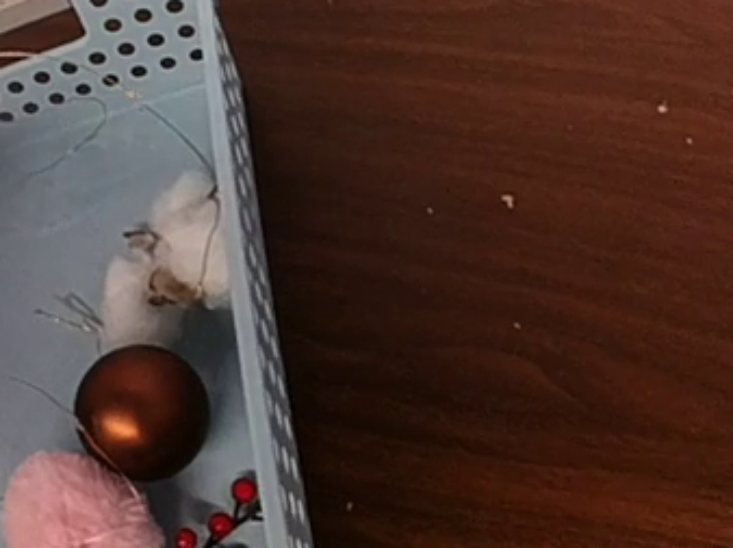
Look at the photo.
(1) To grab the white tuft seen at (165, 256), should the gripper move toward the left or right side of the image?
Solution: Left.
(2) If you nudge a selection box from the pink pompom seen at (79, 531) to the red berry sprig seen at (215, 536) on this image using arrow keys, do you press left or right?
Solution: Right.
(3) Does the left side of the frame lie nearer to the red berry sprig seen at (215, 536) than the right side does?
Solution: Yes.
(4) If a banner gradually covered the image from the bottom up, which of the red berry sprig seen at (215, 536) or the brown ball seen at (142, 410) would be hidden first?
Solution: The red berry sprig.
